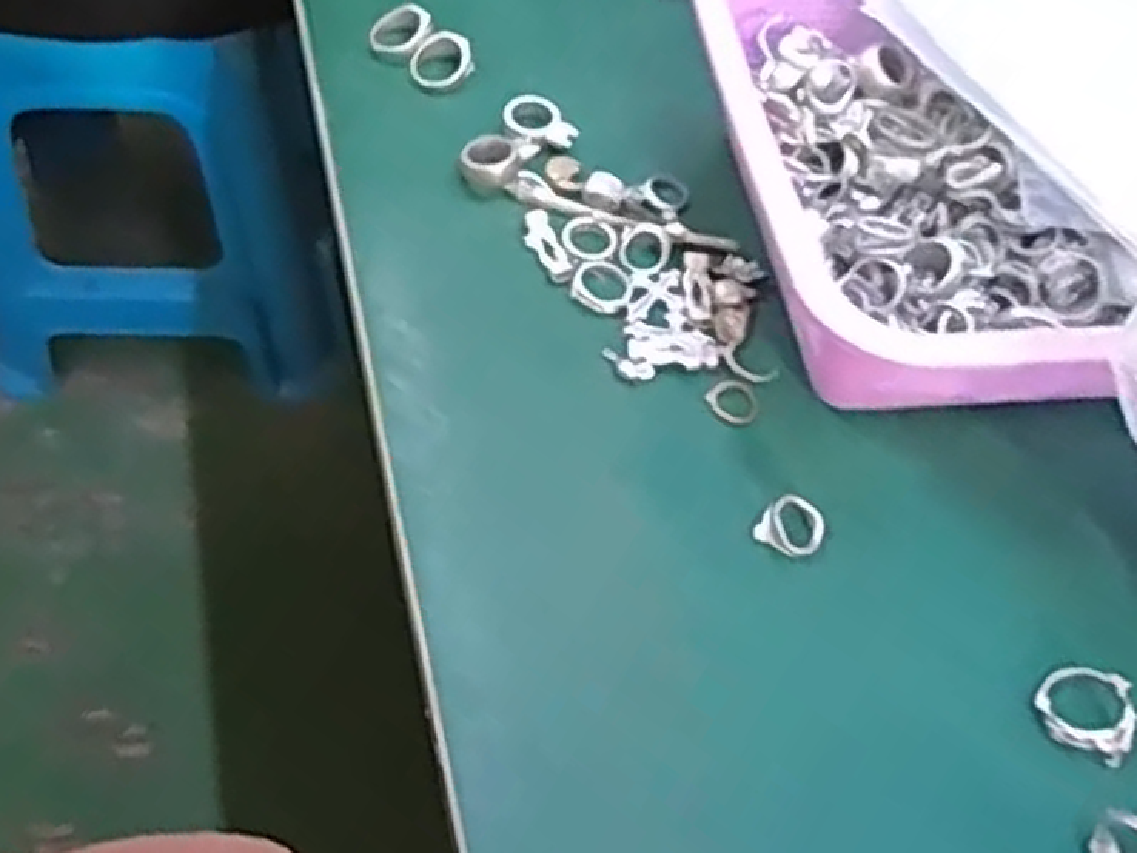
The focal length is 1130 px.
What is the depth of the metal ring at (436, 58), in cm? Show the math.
Edge pixels: (407, 63), (474, 63)
Real size: about 3.2 cm
Apparent size = 474 - 407 = 67 px
Depth = focal length * real size / apparent size = 1130 * 3.2 / 67 = 54.0 cm
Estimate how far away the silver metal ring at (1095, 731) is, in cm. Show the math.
Edge pixels: (1034, 715), (1136, 715)
Real size: about 3.4 cm
Apparent size = 1136 - 1034 = 102 px
Depth = focal length * real size / apparent size = 1130 * 3.4 / 102 = 37.7 cm
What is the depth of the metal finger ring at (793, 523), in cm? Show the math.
Edge pixels: (762, 510), (823, 545)
Real size: about 2.5 cm
Apparent size = sqrt((823 - 762)^2 + (545 - 510)^2) = 70 px
Depth = focal length * real size / apparent size = 1130 * 2.5 / 70 = 40.4 cm
